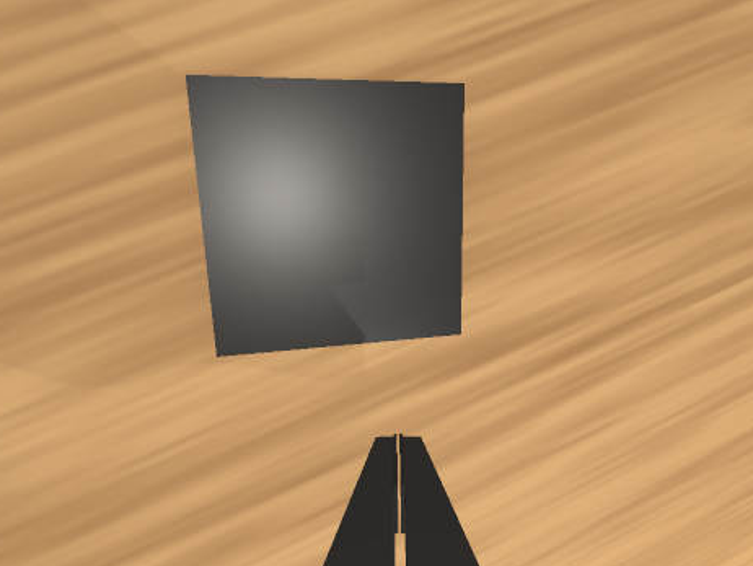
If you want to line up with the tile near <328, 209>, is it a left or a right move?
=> left
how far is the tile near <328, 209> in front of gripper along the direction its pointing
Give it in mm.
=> 37mm
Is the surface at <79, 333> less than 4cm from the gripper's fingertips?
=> no
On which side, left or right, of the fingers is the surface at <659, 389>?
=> right
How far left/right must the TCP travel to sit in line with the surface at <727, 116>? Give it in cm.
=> 11.1cm to the right
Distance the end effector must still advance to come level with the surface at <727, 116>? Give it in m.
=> 0.076m
